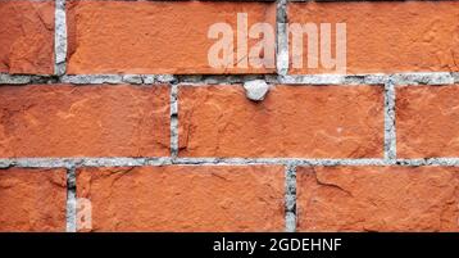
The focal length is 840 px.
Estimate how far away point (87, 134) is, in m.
0.898
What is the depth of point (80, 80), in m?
0.894
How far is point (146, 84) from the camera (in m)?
0.897
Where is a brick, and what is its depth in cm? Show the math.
Pixel: (159, 36)
Endpoints: (69, 39), (269, 36)
Span in the image = sqrt((269 - 69)^2 + (39 - 36)^2) = 200 px
Actual span: about 21.3 cm
Distance = focal length * actual span / span in the image = 840 * 21.3 / 200 = 89.5 cm
